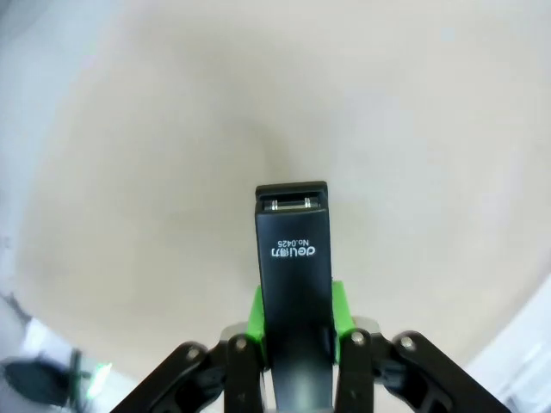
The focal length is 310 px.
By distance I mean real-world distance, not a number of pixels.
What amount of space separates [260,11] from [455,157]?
0.168 m

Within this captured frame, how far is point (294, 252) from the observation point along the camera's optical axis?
0.110 meters

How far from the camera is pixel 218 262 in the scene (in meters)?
0.230

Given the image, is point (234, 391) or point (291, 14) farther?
point (291, 14)

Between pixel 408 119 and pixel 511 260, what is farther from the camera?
pixel 511 260

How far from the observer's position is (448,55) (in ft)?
0.559

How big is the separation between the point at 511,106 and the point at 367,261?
0.569 ft

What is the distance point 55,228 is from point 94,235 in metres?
0.040

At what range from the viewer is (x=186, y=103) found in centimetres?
18.1

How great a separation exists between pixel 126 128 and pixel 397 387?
20.9 centimetres

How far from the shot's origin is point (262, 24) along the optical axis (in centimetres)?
16.2

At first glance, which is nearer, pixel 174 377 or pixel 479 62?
pixel 174 377

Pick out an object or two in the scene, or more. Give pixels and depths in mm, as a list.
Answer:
- small black stapler (295,284): 112 mm

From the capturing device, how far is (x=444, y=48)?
168 mm

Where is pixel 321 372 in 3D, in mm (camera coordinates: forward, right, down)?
(119, 17, 62)

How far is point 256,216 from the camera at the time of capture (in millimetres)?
108

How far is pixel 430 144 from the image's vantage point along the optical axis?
0.198 meters

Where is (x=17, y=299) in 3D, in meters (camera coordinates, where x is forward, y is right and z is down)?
(0.238, -0.281, 0.082)
